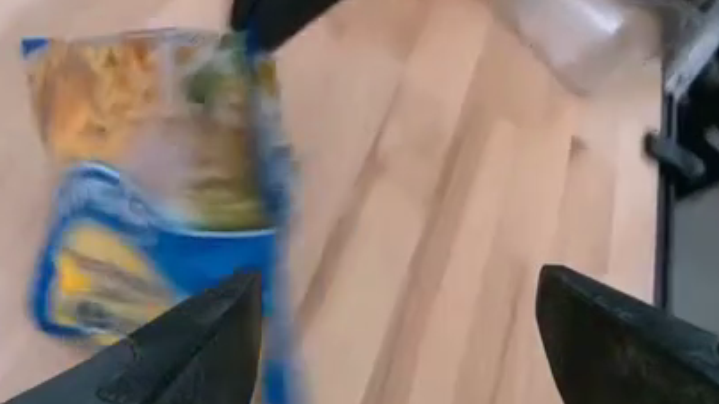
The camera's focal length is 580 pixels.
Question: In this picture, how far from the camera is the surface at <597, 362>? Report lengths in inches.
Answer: About 3.4 in.

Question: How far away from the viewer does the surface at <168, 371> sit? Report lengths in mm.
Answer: About 66 mm.

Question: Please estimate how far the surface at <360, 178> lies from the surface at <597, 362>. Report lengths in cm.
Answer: About 24.9 cm.

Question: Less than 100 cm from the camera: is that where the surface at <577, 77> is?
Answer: Yes.

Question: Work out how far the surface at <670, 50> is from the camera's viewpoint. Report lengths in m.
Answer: About 0.565 m.

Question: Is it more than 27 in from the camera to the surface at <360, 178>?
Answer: No.

